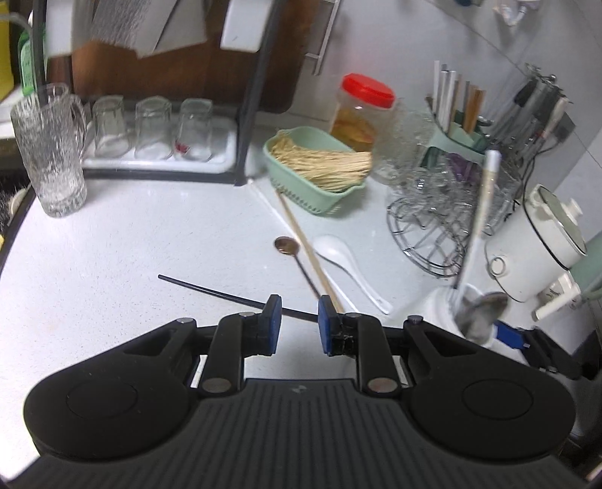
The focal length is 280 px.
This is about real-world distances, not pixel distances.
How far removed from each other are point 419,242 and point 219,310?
335 millimetres

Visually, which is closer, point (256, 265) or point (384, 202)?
point (256, 265)

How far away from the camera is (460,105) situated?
47.0cm

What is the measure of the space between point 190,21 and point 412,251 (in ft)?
1.459

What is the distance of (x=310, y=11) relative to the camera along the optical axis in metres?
0.310

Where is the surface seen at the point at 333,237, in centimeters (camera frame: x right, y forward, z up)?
(4.5, 37.8, 0.0)

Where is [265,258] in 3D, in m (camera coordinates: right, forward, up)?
(-0.042, 0.339, -0.026)

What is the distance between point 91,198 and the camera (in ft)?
1.011

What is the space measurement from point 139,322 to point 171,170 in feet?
0.709

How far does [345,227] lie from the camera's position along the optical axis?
41.5cm

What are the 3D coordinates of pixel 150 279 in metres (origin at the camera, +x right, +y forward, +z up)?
(-0.163, 0.275, -0.046)

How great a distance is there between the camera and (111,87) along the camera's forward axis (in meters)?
0.309

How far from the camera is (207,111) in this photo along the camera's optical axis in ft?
1.160

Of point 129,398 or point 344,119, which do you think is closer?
point 129,398

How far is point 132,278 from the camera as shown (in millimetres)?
268

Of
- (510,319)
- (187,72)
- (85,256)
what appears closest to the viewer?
(85,256)

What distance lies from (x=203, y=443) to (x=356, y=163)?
1.229 ft

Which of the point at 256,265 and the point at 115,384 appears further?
the point at 256,265

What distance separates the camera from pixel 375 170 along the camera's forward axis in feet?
1.683

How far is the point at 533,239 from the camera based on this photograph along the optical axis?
14.59 inches

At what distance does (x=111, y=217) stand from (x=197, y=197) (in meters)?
0.122

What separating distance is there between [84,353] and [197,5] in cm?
38.1

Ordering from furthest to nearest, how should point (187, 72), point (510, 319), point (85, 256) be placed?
point (510, 319), point (187, 72), point (85, 256)
